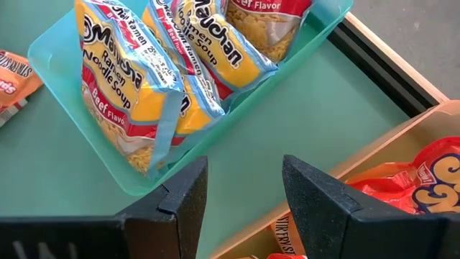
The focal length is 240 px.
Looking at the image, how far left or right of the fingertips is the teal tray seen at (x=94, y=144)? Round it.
Left 12 cm
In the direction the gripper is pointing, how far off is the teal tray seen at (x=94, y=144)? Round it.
9 cm
